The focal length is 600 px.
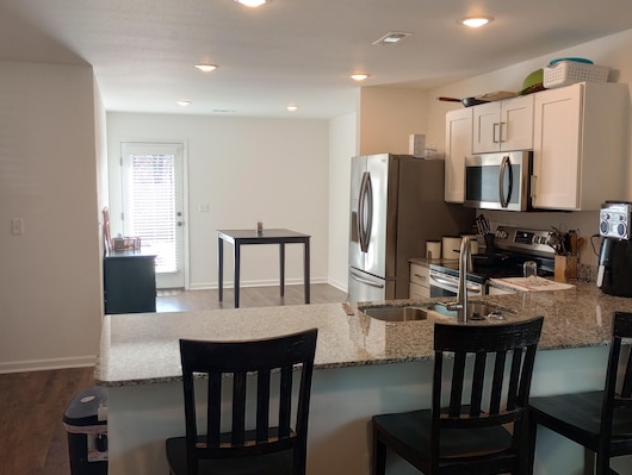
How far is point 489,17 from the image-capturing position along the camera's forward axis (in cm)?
313

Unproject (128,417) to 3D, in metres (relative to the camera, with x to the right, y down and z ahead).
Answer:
(-0.62, 0.60, 1.98)

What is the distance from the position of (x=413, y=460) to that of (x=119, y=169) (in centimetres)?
665

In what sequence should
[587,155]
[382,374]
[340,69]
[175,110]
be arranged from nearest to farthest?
[382,374]
[587,155]
[340,69]
[175,110]

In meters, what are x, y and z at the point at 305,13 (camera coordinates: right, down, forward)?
(-0.05, -1.16, 3.11)

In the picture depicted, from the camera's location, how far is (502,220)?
4609 mm

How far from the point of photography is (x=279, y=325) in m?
2.47

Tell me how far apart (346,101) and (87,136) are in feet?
9.18

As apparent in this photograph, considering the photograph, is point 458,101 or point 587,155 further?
point 458,101

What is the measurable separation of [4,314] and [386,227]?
3.02 meters

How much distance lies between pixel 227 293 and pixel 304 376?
20.5 feet

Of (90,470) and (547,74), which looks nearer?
(90,470)

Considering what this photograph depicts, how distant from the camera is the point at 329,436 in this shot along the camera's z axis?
2.20 metres

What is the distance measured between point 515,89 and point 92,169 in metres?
3.28

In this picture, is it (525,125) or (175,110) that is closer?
(525,125)

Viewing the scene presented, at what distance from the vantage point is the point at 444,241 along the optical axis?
4617 millimetres

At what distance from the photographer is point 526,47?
382cm

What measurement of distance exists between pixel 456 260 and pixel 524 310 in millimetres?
1689

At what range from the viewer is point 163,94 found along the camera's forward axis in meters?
6.09

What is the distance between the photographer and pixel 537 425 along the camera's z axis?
7.85 feet

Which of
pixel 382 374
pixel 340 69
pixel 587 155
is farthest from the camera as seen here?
pixel 340 69

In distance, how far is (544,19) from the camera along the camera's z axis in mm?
3180

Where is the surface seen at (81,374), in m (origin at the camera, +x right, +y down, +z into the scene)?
(-1.77, 1.04, 4.55)
